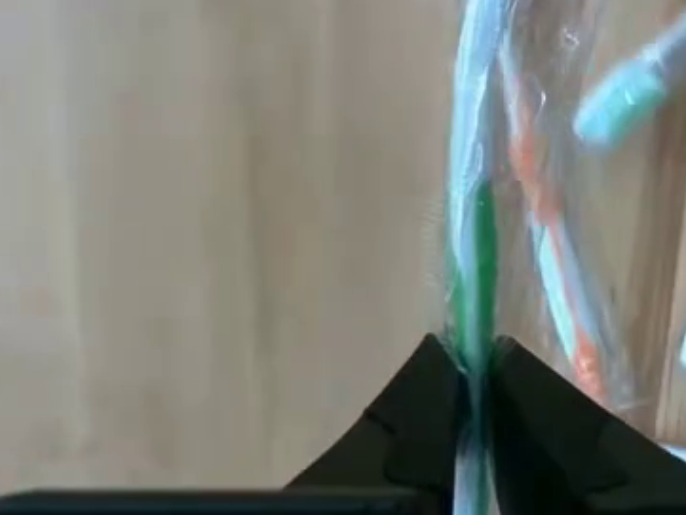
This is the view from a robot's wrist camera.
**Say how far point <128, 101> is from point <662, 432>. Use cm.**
approximately 23.5 cm

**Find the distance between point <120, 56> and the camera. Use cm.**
approximately 21.8 cm

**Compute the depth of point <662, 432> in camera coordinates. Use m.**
approximately 0.231 m

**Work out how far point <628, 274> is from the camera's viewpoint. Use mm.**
approximately 220 mm

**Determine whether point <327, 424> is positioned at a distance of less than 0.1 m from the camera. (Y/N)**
N

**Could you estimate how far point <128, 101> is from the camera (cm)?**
approximately 22.1 cm

